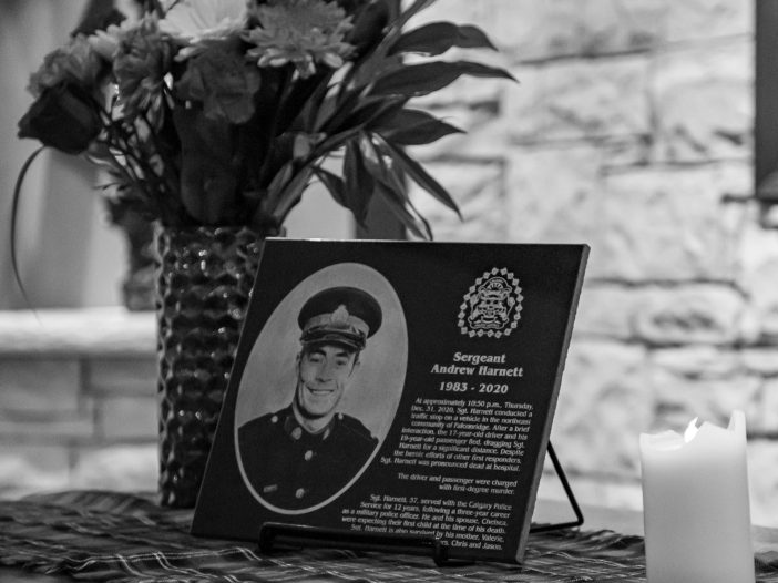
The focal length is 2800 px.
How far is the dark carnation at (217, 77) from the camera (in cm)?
186.5
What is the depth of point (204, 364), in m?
1.94
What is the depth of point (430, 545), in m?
1.73
